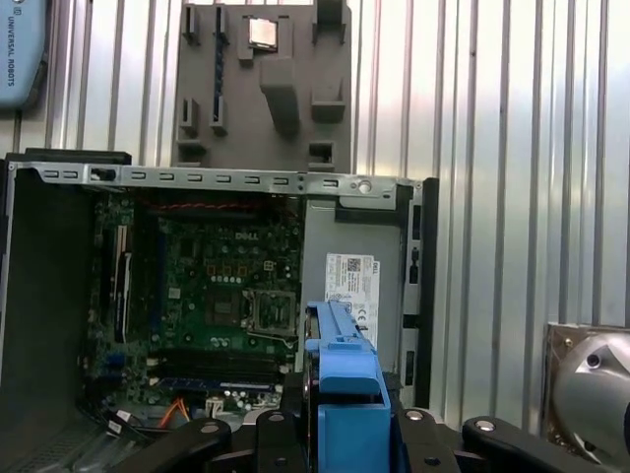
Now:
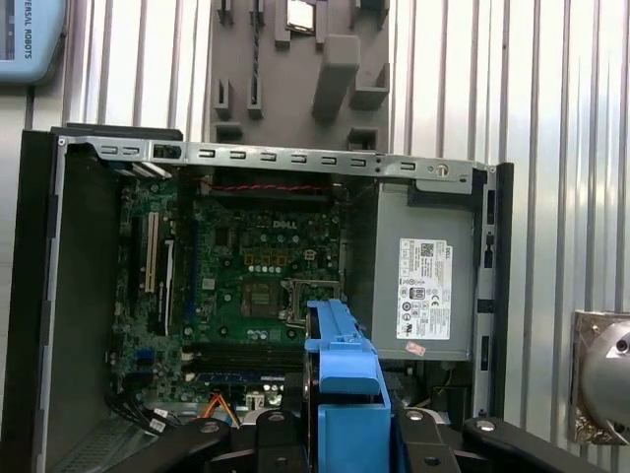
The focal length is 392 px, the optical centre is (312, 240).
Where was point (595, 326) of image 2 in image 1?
[567, 339]
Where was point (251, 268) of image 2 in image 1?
[213, 278]
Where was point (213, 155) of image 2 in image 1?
[144, 177]
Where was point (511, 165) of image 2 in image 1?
[437, 180]
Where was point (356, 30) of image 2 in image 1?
[319, 44]
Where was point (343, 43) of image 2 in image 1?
[276, 66]
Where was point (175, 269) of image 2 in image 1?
[132, 280]
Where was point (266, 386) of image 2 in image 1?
[227, 392]
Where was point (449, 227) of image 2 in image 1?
[376, 242]
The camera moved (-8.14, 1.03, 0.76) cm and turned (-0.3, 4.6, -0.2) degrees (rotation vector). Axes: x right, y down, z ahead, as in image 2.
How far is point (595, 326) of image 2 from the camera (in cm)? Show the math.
In image 1: (567, 339)
Lens distortion: small
With the camera's turn undone = (567, 339) rotated by (0.3, -4.6, 0.2) degrees = (524, 333)
Disparity in x = 524 - 595 = -71 px
Pixels from centre = 524 - 312 = 212 px
Depth = (focal length × move right - pixels from centre × move ahead) / disparity = (392 × (-8.14) - 212 × 0.76) / (-71) = (-3190.88 - 161.12) / (-71) = -3352 / (-71) = 47.2 cm
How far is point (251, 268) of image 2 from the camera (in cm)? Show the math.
In image 1: (213, 278)
Lens distortion: small
With the camera's turn undone = (213, 278) rotated by (0.3, -4.6, 0.2) degrees = (179, 276)
Disparity in x = 179 - 251 = -72 px
Pixels from centre = 179 - 312 = -133 px
Depth = (focal length × move right - pixels from centre × move ahead) / disparity = (392 × (-8.14) - (-133) × 0.76) / (-72) = (-3190.88 - (-101.08)) / (-72) = -3089.8 / (-72) = 42.9 cm
